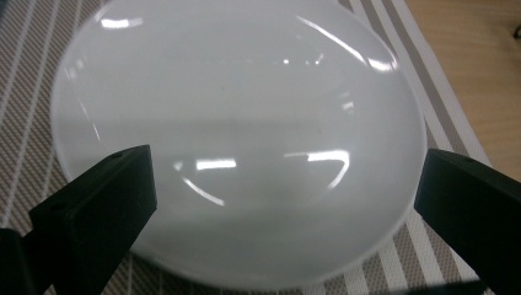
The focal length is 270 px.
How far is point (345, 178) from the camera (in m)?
0.152
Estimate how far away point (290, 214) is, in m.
0.138
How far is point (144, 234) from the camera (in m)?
0.110
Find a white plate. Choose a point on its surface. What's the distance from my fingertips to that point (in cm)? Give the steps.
Where the fingertips would meet: at (283, 165), depth: about 11.4 cm
White plate: at (238, 123), depth: about 15.7 cm
Forward = object depth - fingertip depth = 15.7 - 11.4 = 4.3 cm
Right of the fingertips: about -2.2 cm
Down from the fingertips: about -2.2 cm
Straight-line distance = sqrt(forward^2 + right^2 + down^2) = sqrt(4.3^2 + (-2.2)^2 + (-2.2)^2) = 5.3 cm
